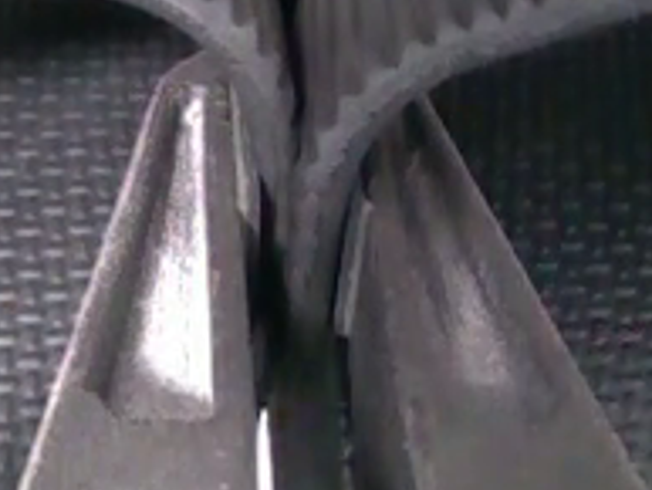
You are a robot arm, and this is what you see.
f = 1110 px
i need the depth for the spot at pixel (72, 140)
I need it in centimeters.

14.3 centimeters.

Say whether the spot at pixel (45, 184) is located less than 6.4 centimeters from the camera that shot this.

No.

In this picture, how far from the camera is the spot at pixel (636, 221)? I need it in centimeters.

14.9 centimeters.

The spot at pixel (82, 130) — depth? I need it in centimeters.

14.7 centimeters.

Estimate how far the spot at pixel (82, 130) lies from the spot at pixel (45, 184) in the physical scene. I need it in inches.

0.4 inches.

